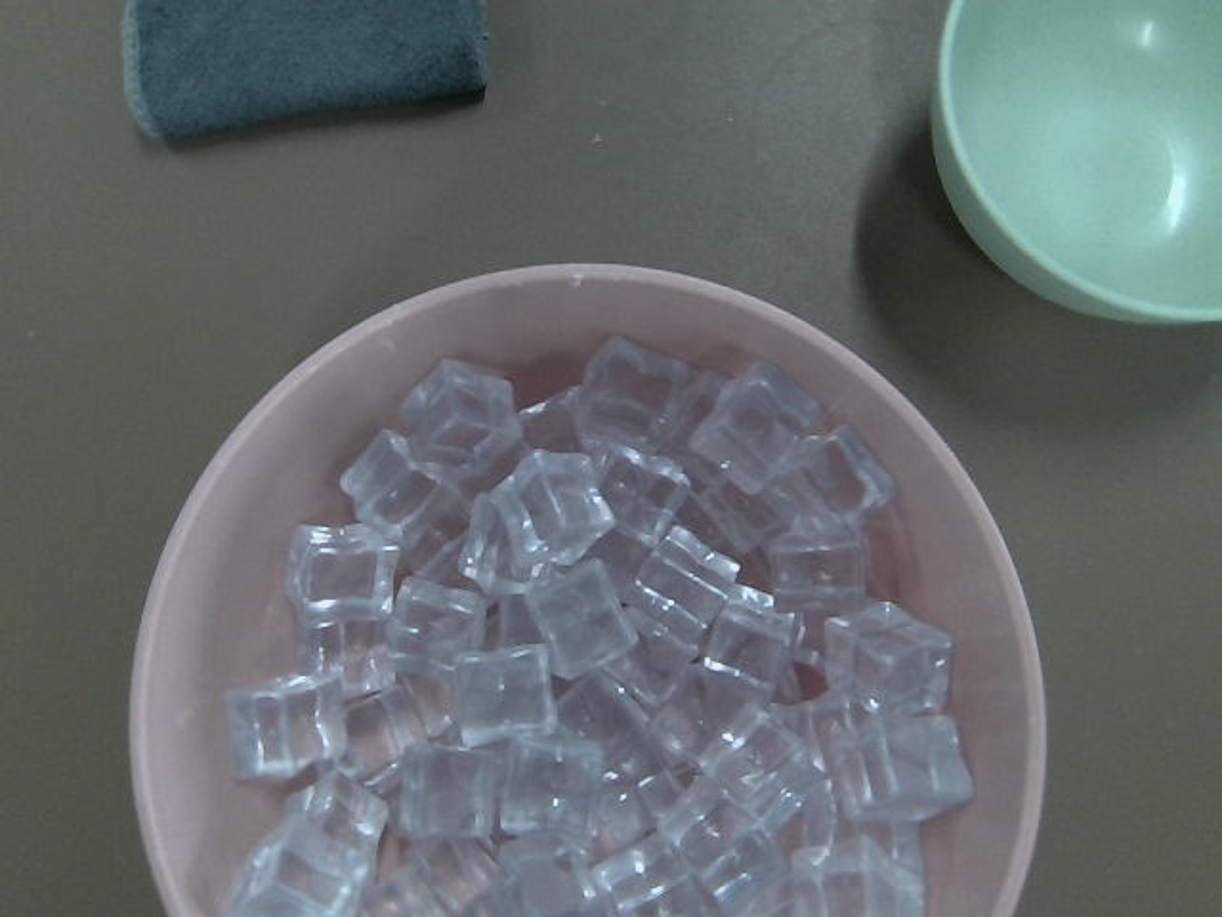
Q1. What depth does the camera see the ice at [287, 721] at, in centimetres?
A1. ~22.7 centimetres

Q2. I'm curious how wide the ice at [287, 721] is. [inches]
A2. ~1.1 inches

